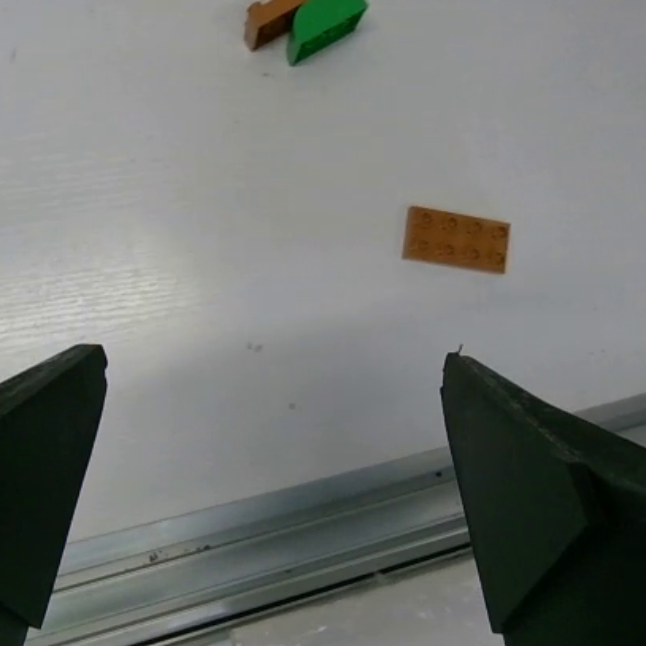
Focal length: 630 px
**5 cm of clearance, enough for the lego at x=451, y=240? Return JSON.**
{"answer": true}

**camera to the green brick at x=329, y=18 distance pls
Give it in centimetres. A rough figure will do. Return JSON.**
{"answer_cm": 34}

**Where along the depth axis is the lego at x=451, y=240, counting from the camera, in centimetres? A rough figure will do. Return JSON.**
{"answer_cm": 37}

